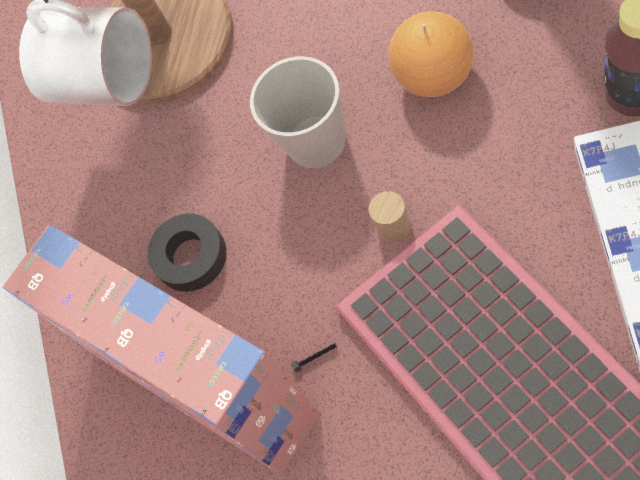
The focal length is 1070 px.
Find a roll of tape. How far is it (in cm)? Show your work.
Location: (179, 235)
Endpoints: (163, 223), (210, 282)
Apparent size = √((210 − 163)² + (282 − 223)²) = 75 px
Actual size ≈ 6.7 cm
Distance from the camera = focal length × actual size ÷ apparent size = 1070 × 6.7 ÷ 75 = 95.6 cm
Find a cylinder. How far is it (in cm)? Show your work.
Location: (390, 216)
Endpoints: (381, 193), (399, 240)
Apparent size = √((399 − 381)² + (240 − 193)²) = 50 px
Actual size ≈ 4.3 cm
Distance from the camera = focal length × actual size ÷ apparent size = 1070 × 4.3 ÷ 50 = 92.0 cm
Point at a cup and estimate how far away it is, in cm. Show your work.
Location: (298, 108)
Endpoints: (268, 69), (343, 147)
Apparent size = √((343 − 268)² + (147 − 69)²) = 108 px
Actual size ≈ 9.3 cm
Distance from the camera = focal length × actual size ÷ apparent size = 1070 × 9.3 ÷ 108 = 92.1 cm
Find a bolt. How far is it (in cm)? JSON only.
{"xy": [314, 356], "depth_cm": 84.3}
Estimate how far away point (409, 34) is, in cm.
87.5
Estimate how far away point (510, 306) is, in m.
0.811
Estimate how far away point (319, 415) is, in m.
0.829
